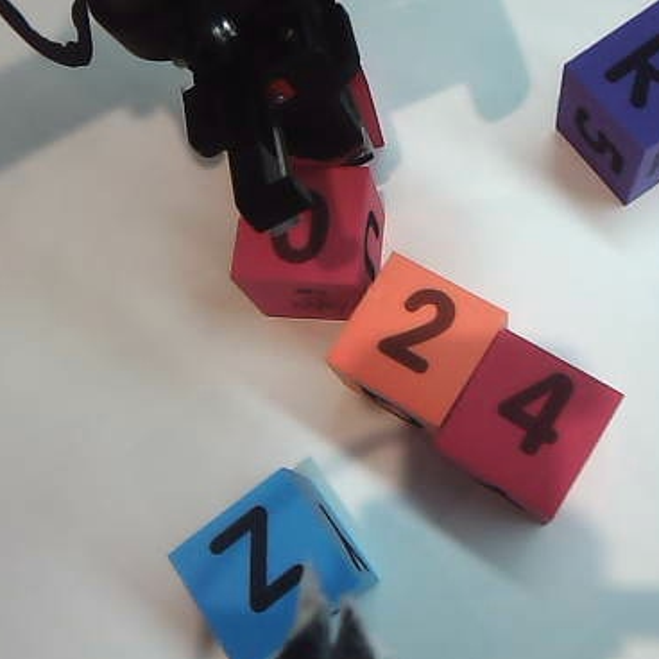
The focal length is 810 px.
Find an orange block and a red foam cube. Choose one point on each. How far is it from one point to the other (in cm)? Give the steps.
Orange block: at (416, 339), depth: about 30.0 cm
Red foam cube: at (527, 421), depth: about 28.8 cm
Offset in the image plane: about 4.9 cm
Depth offset = 30.0 - 28.8 = 1.2 cm
Total distance = sqrt(offset in the image plane^2 + depth offset^2) = sqrt(4.9^2 + 1.2^2) = 5.0 cm
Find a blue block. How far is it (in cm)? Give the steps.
Position in the image: (240, 564)
Edges: (227, 509), (297, 604)
Span in the image = sqrt((297 - 227)^2 + (604 - 509)^2) = 118 px
True span: about 4.1 cm
Distance from the camera = focal length * true span / span in the image = 810 * 4.1 / 118 = 28.1 cm
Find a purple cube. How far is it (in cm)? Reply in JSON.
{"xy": [650, 94], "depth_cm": 32.0}
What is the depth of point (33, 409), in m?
0.361
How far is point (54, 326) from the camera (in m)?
0.372
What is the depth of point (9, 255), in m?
0.385
